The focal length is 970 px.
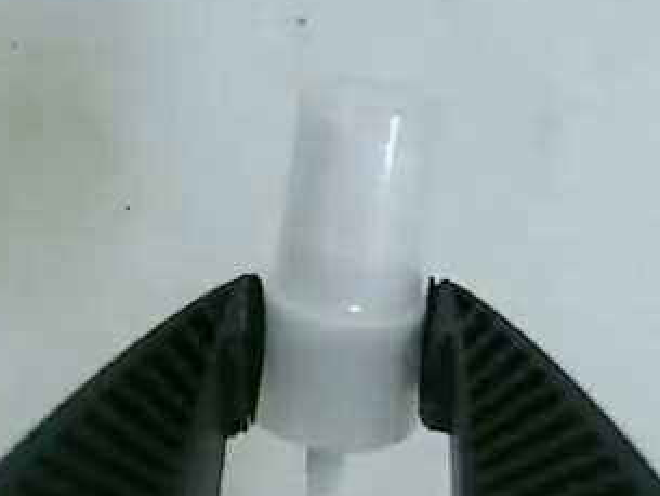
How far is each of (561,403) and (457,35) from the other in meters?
0.120

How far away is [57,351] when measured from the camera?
0.220 metres

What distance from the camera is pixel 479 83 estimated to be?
21.2cm

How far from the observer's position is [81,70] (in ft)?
0.686

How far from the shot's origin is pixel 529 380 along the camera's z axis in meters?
0.114

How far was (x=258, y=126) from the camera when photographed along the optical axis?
0.212m

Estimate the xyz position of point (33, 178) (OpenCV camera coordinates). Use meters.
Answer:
(-0.064, -0.015, 0.213)

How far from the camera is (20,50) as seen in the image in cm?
20.8

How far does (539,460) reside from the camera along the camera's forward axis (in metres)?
0.102

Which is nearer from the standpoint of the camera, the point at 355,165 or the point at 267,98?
the point at 355,165

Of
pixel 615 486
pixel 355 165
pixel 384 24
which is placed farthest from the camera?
pixel 384 24

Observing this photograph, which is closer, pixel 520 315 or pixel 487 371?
pixel 487 371

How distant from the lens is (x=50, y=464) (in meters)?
0.100

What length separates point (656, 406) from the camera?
22.7 centimetres

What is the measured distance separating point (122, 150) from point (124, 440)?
0.383 ft

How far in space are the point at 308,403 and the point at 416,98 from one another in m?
0.094

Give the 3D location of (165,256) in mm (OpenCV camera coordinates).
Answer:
(-36, 2, 217)

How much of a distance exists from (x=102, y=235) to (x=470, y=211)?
0.082 m

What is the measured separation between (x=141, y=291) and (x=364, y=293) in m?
0.094

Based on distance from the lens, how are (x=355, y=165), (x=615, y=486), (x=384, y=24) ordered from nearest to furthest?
(x=615, y=486) → (x=355, y=165) → (x=384, y=24)

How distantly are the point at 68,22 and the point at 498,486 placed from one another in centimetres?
14.8

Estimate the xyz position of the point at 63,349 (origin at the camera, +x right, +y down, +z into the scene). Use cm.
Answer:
(-5.9, 2.2, 22.0)

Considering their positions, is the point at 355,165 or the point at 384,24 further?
the point at 384,24
